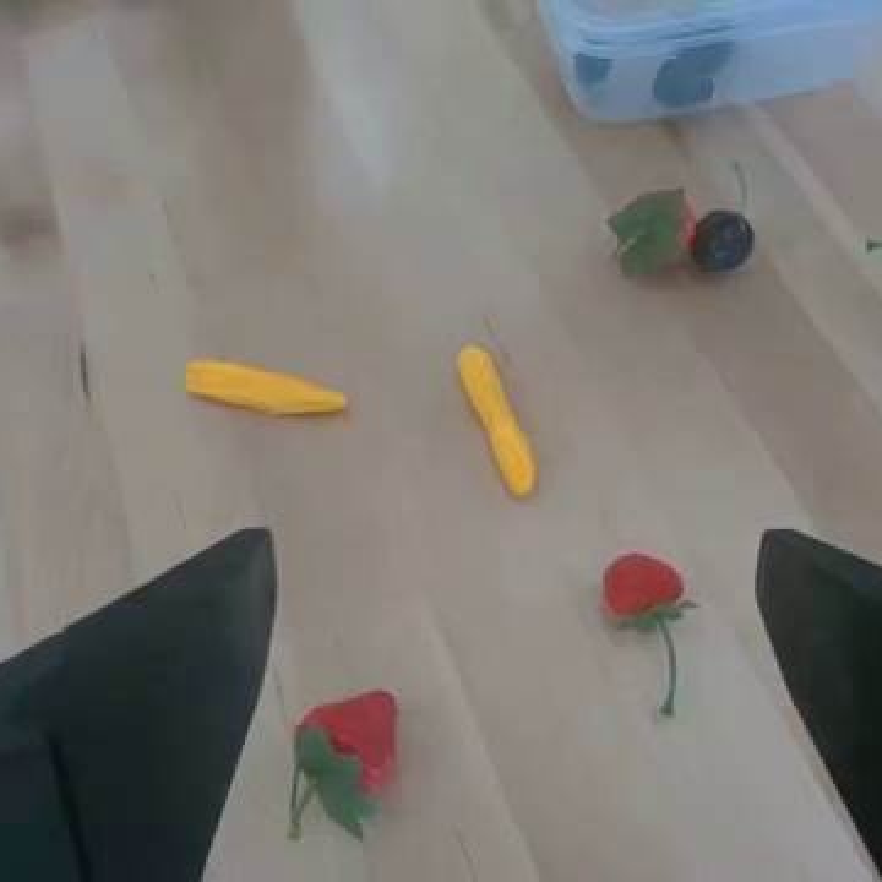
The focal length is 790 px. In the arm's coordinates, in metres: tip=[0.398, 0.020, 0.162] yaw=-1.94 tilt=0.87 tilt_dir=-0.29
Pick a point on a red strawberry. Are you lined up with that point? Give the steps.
Red strawberry: pixel (643, 584)
Where the gripper would land if lowered straight down: (540, 745)
Offset right in the picture ≈ 0.036 m
Offset up in the picture ≈ 0.050 m
Picture right, in the arm's axes = (cos(yaw), sin(yaw)) = (cos(-1.94), sin(-1.94)) = (-0.361, -0.933)
Picture up, in the arm's axes = (-sin(yaw), cos(yaw)) = (0.933, -0.361)
Move = offset right × picture right + offset up × picture up = 0.036 × (-0.361, -0.933) + 0.050 × (0.933, -0.361) = (0.034, -0.052) m
Target = tip + move = (0.398, 0.020) + (0.034, -0.052) = (0.432, -0.032) m
Length of the move = √(0.034² + (-0.052)²) = 0.062 m
Lined up (within 0.02 m)? 0.062 ≥ 0.02, so no
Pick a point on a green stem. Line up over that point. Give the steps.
Green stem: pixel (670, 709)
Where the gripper would land if lowered straight down: (540, 745)
Offset right in the picture ≈ 0.043 m
Offset up in the picture ≈ 0.011 m
Picture right, in the arm's axes = (cos(yaw), sin(yaw)) = (cos(-1.94), sin(-1.94)) = (-0.361, -0.933)
Picture up, in the arm's axes = (-sin(yaw), cos(yaw)) = (0.933, -0.361)
Move = offset right × picture right + offset up × picture up = 0.043 × (-0.361, -0.933) + 0.011 × (0.933, -0.361) = (-0.005, -0.044) m
Target = tip + move = (0.398, 0.020) + (-0.005, -0.044) = (0.393, -0.024) m
Length of the move = √((-0.005)² + (-0.044)²) = 0.044 m
Lined up already (within 0.02 m)? 0.044 ≥ 0.02, so no
